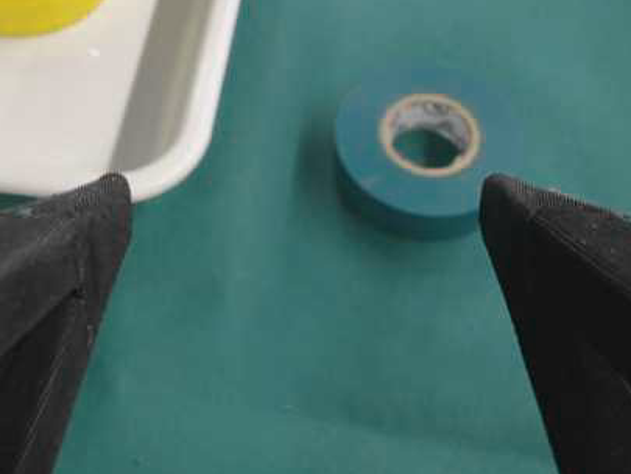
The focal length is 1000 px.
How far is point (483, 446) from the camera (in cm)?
32.7
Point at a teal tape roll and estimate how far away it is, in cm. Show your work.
Pixel: (416, 198)
Edges: (337, 152), (519, 152)
Size in the image = 519 − 337 = 182 px
Real size ≈ 6.8 cm
Distance from the camera = focal length × real size ÷ size in the image = 1000 × 6.8 ÷ 182 = 37.4 cm
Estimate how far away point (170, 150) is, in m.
0.336
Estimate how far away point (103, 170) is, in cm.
38.2
